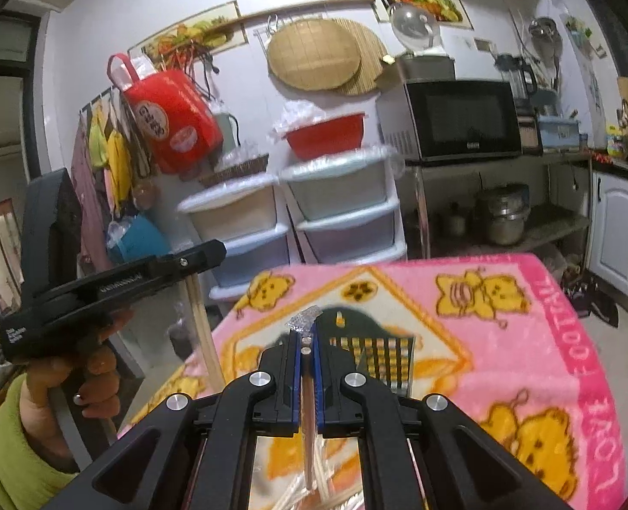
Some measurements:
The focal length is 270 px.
Query: Depth reading at the point at (255, 343), in cm?
Result: 51.6
Query: Report the depth value at the dark green slotted utensil basket seen at (373, 354). Report lengths in cm.
Result: 29.6
Query: Depth reading at the point at (480, 305), in cm?
Result: 43.9
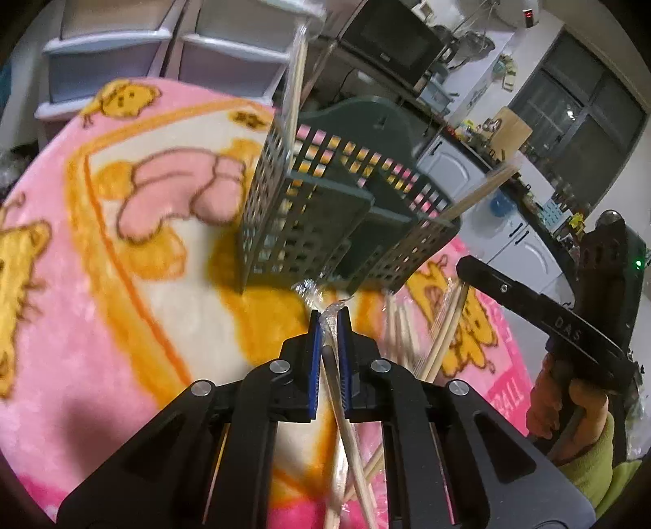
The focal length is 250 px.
Query: Depth reading at the dark green slotted utensil holder seen at (325, 210), in cm?
Result: 15.5
Query: Report the depth value at the point at (390, 288). Report lengths in cm.
Result: 27.0
Query: Depth reading at the point at (337, 101), in cm?
Result: 93.9
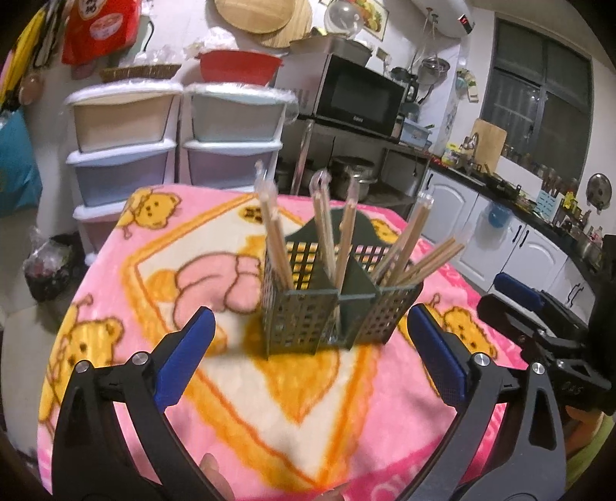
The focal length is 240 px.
Query: Depth reading at the point at (471, 97), in cm?
Result: 144.6
Query: Report the depth value at the point at (191, 425). Report lengths in cm.
Result: 16.1
Query: Depth reading at the point at (350, 147), in cm?
Result: 145.6
